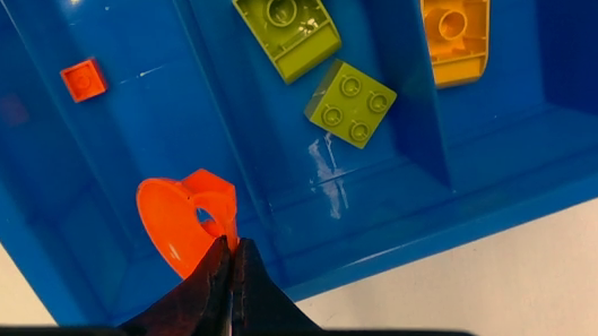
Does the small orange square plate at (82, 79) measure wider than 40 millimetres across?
No.

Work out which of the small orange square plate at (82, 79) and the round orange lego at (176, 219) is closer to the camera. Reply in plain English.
The round orange lego sits closer.

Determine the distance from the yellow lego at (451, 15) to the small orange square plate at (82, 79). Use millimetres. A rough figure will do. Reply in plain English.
Approximately 176 millimetres.

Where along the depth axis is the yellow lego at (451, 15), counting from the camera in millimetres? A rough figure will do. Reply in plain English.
The camera is 201 millimetres from the yellow lego at (451, 15).

